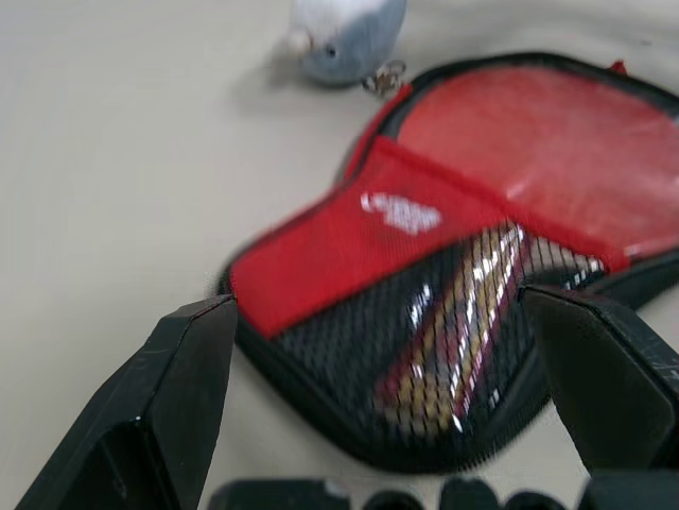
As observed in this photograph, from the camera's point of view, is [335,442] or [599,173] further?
[599,173]

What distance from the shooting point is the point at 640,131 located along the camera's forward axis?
0.677 feet

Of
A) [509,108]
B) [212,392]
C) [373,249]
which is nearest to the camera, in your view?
[212,392]

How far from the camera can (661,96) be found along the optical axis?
0.229m

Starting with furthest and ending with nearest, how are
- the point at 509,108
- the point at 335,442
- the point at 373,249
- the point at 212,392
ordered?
the point at 509,108 > the point at 373,249 > the point at 335,442 > the point at 212,392

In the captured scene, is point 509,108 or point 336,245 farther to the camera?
point 509,108

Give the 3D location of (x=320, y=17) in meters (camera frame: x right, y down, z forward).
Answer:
(-0.010, -0.128, 0.222)

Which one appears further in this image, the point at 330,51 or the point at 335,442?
the point at 330,51

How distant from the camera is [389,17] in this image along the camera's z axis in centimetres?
22.8

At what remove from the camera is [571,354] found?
85 millimetres

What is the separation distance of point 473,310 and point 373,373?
0.131ft

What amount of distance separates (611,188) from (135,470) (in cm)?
19.9

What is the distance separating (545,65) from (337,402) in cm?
23.1

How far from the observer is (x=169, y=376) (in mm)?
66

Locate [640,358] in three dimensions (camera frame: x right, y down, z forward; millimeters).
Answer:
(47, 16, 65)

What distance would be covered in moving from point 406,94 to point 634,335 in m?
0.183

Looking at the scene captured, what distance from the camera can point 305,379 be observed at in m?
0.128

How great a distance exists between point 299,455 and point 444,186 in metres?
0.117

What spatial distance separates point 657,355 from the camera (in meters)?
0.066

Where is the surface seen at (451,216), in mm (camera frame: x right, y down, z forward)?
(44, -16, 165)

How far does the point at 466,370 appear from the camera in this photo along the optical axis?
0.126 metres

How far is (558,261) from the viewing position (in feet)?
0.505

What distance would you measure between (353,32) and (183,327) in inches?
7.99
